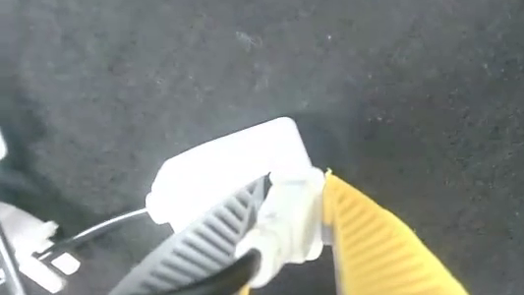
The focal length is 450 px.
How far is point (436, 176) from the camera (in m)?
0.156
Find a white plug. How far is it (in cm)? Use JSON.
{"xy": [287, 229], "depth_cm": 10.7}
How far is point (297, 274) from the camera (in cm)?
17.3
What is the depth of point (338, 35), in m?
0.135
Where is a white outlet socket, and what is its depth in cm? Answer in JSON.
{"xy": [221, 170], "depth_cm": 13.7}
